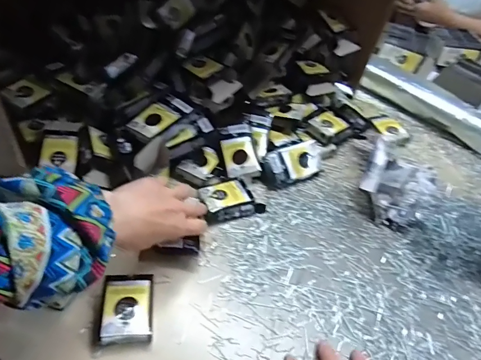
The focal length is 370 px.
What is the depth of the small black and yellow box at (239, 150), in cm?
58.5
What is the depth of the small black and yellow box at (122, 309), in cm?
40.7
